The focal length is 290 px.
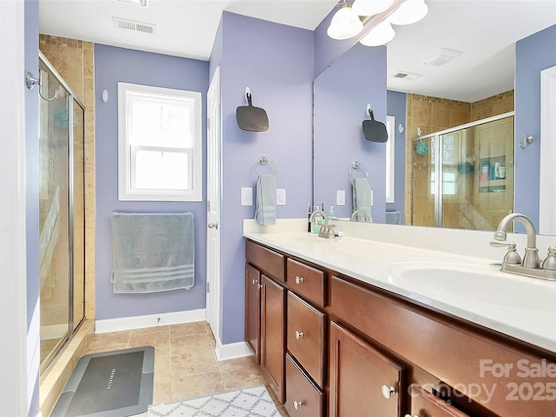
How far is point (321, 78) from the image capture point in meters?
2.13

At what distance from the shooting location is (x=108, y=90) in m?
2.38

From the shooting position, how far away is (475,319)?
0.54 meters

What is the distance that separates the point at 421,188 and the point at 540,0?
759mm

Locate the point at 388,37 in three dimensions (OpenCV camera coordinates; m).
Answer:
(0.59, -0.92, 1.58)

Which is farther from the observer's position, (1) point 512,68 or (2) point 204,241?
(2) point 204,241

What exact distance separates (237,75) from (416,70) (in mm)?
1140

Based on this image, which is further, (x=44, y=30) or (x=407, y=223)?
(x=44, y=30)

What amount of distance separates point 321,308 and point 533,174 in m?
0.84

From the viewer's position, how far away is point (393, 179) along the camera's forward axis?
5.23 ft

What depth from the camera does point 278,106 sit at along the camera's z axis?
2.12 m

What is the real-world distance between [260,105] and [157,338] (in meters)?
1.98

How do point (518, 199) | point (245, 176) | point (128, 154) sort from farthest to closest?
point (128, 154), point (245, 176), point (518, 199)

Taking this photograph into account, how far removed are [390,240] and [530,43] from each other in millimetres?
961

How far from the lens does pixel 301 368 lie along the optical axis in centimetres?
122

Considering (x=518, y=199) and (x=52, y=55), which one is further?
(x=52, y=55)

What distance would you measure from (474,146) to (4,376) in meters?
1.97

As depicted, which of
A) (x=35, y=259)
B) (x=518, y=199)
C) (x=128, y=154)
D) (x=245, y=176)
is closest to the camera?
(x=518, y=199)

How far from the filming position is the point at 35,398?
1.26m

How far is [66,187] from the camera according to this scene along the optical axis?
207 centimetres

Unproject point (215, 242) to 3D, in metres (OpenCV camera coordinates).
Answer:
(-0.49, 0.26, 2.21)

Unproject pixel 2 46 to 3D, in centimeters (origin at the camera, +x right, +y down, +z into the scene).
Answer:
(-96, -56, 97)

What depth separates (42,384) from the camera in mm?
1491
